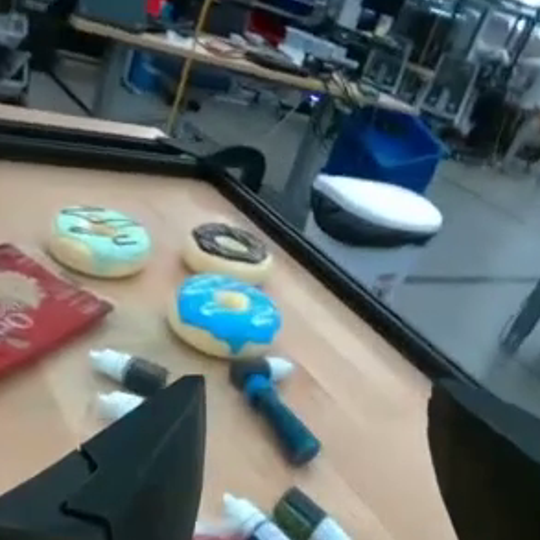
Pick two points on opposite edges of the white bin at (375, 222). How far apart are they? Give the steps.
True size ≈ 38.6 cm
Opposite edges: (313, 187), (415, 256)
Size in pixels = sqrt((415 - 313)^2 + (256 - 187)^2) = 123 px
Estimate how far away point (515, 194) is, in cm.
515.6
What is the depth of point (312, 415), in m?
0.405
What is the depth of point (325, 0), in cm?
510.4
